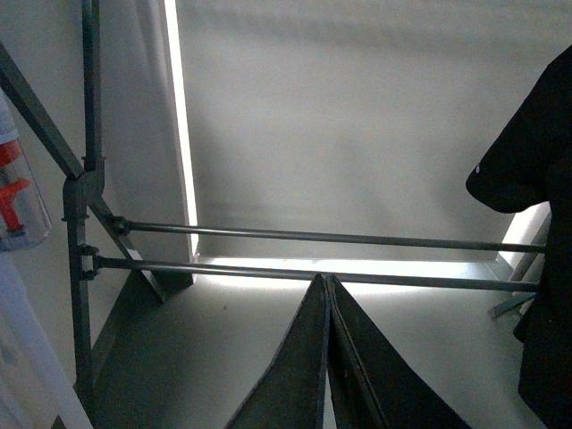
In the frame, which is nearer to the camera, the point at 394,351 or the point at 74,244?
the point at 394,351

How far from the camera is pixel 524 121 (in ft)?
2.027

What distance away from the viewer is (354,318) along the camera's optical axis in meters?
0.078

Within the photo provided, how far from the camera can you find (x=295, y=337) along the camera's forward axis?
7.3 cm

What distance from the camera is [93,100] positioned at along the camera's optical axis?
85.1 cm

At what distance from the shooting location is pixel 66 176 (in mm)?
848

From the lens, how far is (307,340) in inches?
2.84

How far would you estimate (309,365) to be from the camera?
0.216ft

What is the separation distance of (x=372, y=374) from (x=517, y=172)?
71.8cm

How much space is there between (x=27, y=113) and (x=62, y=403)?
0.584 m

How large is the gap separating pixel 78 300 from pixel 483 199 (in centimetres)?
101.7

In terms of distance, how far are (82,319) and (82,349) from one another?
0.277 ft

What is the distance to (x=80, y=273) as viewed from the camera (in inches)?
35.75

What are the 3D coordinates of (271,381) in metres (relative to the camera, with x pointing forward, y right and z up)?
(0.063, -0.003, -0.029)

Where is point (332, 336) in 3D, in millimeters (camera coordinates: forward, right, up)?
(82, 11, -27)

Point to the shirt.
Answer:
(527, 152)

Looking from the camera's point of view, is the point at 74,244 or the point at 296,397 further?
the point at 74,244
